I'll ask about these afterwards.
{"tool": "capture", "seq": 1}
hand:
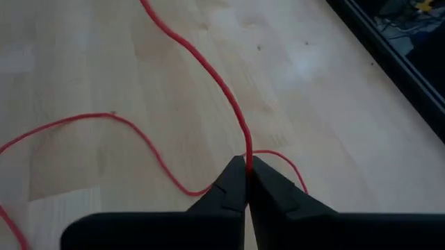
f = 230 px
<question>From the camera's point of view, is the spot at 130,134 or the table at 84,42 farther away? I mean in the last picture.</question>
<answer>the table at 84,42</answer>
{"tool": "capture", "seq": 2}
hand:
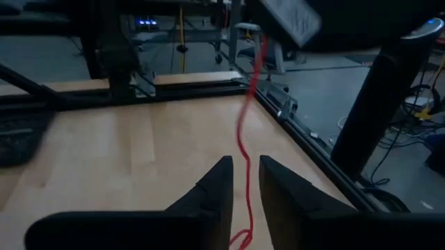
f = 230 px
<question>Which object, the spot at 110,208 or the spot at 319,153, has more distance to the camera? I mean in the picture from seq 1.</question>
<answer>the spot at 319,153</answer>
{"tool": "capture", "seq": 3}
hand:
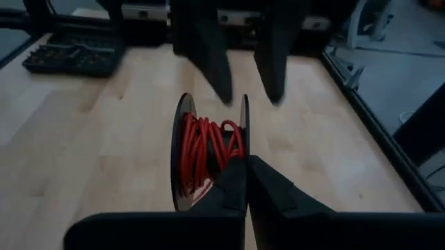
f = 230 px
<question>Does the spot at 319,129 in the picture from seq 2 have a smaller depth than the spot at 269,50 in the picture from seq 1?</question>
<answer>no</answer>
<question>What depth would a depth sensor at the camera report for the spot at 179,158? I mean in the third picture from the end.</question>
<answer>183 mm</answer>
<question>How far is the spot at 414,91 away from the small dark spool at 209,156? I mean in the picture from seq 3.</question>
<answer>2896 mm</answer>
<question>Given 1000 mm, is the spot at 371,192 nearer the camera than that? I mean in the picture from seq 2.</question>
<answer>no</answer>
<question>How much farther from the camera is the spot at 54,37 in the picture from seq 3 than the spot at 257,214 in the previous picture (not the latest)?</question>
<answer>157 mm</answer>
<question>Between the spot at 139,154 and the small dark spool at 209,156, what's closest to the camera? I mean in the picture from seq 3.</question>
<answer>the small dark spool at 209,156</answer>
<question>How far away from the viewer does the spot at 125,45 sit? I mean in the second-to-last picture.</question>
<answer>507 mm</answer>
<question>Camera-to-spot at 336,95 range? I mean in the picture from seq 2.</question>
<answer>2658 mm</answer>
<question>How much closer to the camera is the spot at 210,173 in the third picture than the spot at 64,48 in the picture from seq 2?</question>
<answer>3136 mm</answer>
